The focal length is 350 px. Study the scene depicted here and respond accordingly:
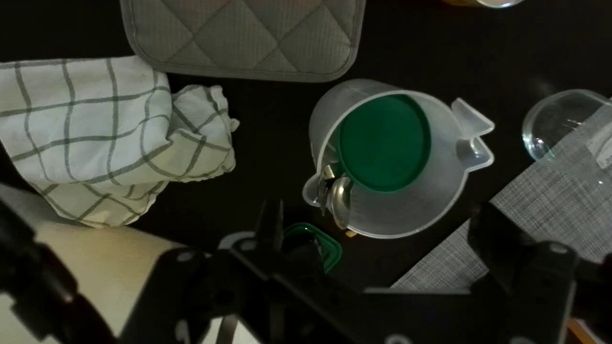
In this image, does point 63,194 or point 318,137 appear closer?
point 318,137

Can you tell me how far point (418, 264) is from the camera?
50.2 centimetres

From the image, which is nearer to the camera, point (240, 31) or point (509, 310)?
point (509, 310)

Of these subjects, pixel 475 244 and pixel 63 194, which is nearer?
pixel 475 244

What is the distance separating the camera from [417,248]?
489 mm

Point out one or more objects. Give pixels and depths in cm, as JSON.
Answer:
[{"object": "spoon", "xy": [341, 200], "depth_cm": 29.0}]

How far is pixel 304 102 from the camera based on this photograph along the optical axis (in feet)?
1.209

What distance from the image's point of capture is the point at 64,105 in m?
0.308

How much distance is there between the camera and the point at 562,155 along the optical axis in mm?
460

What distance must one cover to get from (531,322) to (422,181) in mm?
260

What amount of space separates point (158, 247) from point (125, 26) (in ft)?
0.776

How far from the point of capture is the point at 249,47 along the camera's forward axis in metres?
0.321

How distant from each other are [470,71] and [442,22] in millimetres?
66

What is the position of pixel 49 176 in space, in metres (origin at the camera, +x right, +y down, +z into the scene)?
(-0.223, 0.002, 0.303)

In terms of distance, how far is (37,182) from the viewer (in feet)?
1.060

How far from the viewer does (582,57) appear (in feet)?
1.321

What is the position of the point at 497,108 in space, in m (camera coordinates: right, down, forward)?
(0.222, -0.076, 0.413)

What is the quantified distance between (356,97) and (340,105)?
1.6 centimetres
